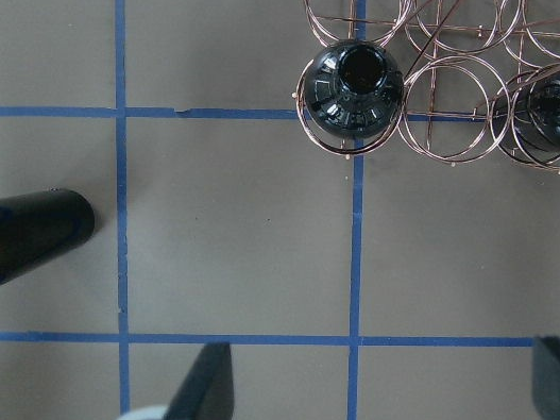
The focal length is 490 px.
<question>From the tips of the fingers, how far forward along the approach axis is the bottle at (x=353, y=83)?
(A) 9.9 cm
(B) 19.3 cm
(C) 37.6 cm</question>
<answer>A</answer>
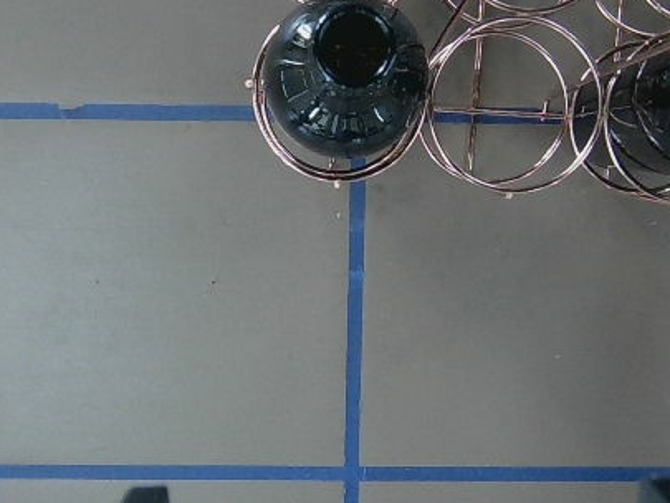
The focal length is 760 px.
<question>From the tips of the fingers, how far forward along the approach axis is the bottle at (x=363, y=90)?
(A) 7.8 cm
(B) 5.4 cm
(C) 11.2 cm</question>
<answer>C</answer>
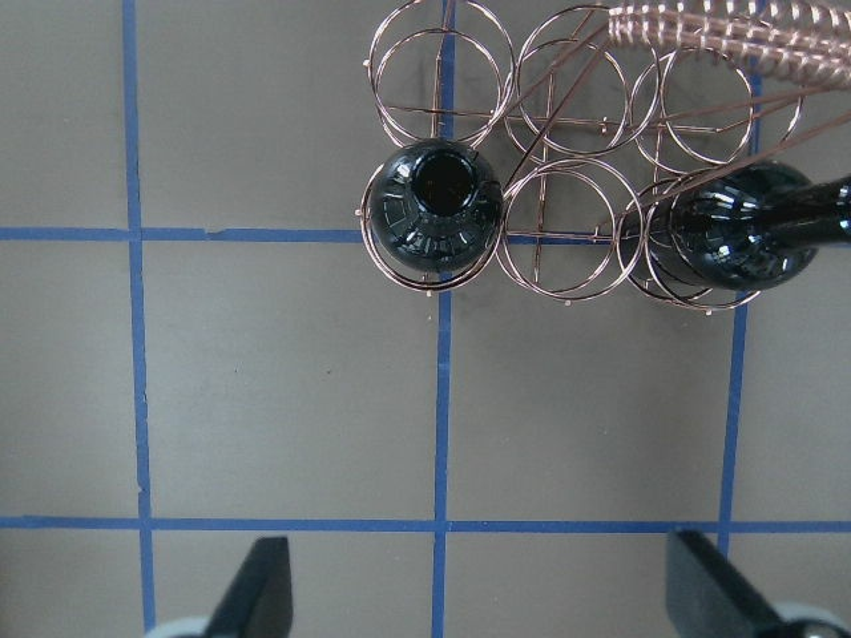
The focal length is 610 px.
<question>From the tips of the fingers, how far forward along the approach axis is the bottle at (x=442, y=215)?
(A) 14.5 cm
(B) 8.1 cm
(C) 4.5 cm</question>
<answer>B</answer>
